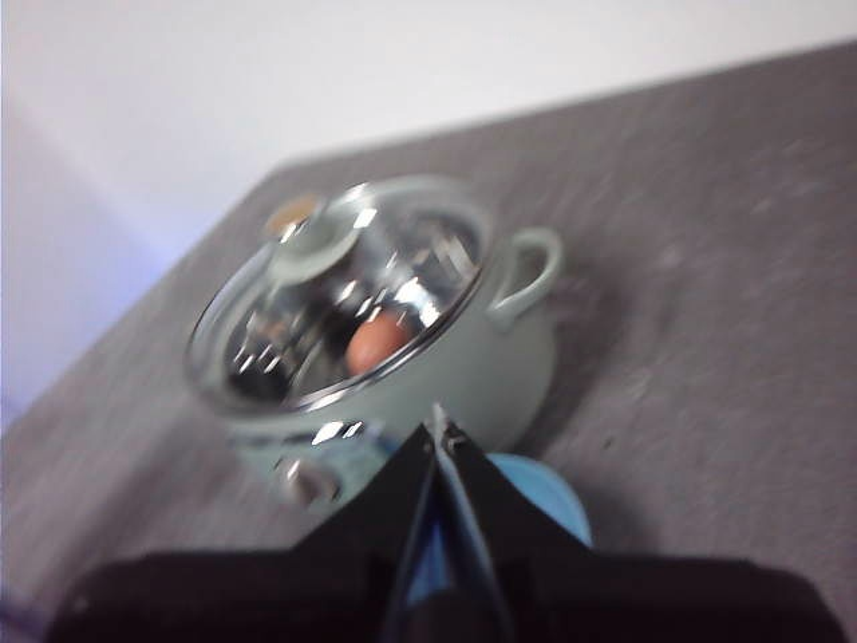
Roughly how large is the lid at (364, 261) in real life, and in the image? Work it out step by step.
True size ≈ 21.9 cm
Edge pixels: (239, 412), (436, 177)
Size in the image = √((436 - 239)² + (412 - 177)²) = 307 px
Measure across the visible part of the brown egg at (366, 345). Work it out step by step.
True size ≈ 4.5 cm
Edge pixels: (347, 358), (399, 324)
Size in the image = √((399 - 347)² + (358 - 324)²) = 62 px
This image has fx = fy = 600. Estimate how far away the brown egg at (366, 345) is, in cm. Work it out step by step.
Distance = focal length · true size / size in the image = 600 · 4.5 / 62 = 43.5 cm
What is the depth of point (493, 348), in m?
0.360
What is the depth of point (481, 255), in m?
0.382
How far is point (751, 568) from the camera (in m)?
0.058
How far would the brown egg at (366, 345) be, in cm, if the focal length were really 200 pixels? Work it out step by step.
Distance = focal length · true size / size in the image = 200 · 4.5 / 62 = 14.5 cm
